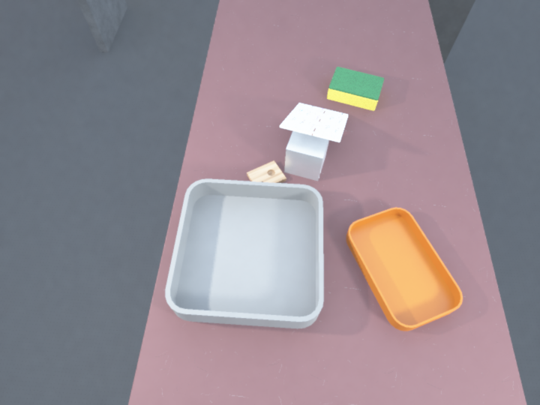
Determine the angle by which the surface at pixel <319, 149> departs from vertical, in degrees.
90

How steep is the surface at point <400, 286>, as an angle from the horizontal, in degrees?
0

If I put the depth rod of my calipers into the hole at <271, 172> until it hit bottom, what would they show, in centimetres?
0.6

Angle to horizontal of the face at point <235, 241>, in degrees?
0

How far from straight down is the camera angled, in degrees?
30

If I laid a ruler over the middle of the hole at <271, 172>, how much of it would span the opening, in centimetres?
1.6

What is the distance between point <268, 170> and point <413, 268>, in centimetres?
32.4

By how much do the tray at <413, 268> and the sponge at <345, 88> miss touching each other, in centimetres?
26.3

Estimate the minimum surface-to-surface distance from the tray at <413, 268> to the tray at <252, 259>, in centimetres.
4.8

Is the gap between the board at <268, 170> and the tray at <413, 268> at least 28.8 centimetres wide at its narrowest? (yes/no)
no

